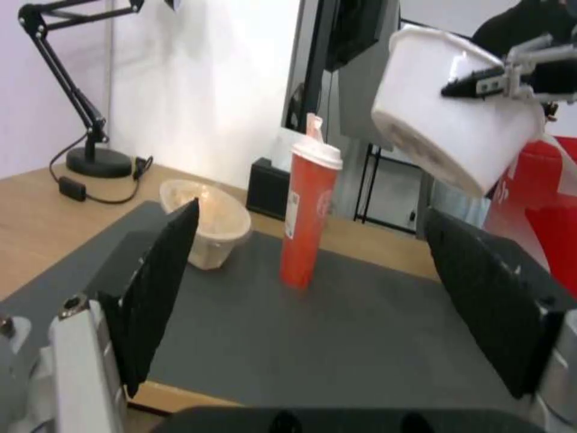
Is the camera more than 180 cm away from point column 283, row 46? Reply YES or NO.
NO

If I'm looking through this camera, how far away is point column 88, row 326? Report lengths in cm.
6.9 cm

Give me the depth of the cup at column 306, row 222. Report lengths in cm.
46.8 cm

